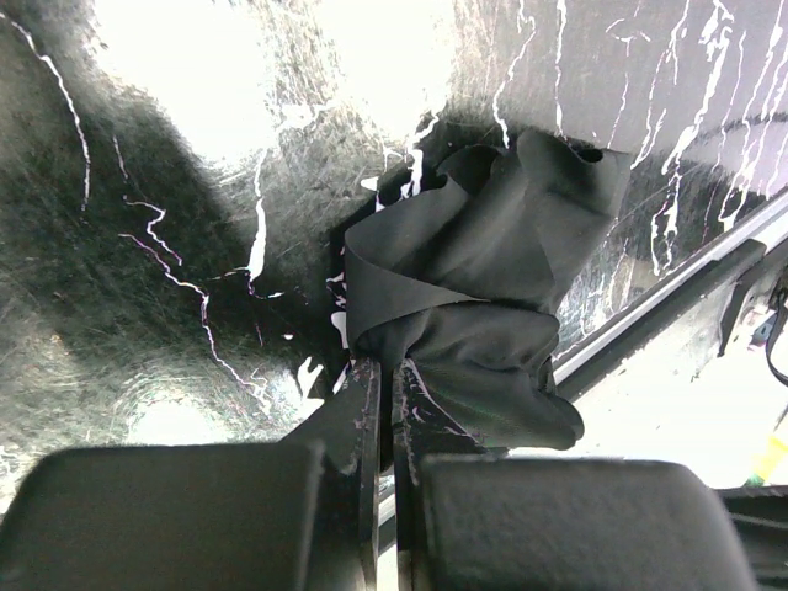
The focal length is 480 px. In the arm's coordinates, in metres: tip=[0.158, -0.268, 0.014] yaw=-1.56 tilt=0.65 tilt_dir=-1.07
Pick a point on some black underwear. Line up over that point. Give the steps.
Black underwear: pixel (480, 283)
Spot straight below the gripper: (380, 353)
Offset right in the image ≈ 0.033 m
Offset up in the image ≈ 0.019 m
Image right, in the arm's axes = (cos(yaw), sin(yaw)) = (cos(-1.56), sin(-1.56)) = (0.011, -1.000)
Image up, in the arm's axes = (-sin(yaw), cos(yaw)) = (1.000, 0.011)
Move = offset right × image right + offset up × image up = 0.033 × (0.011, -1.000) + 0.019 × (1.000, 0.011) = (0.019, -0.033) m
Goal = tip + move = (0.158, -0.268) + (0.019, -0.033) = (0.177, -0.301) m
Length of the move = √(0.019² + (-0.033)²) = 0.038 m
Lined up already (within 0.02 m)? 0.038 ≥ 0.02, so no
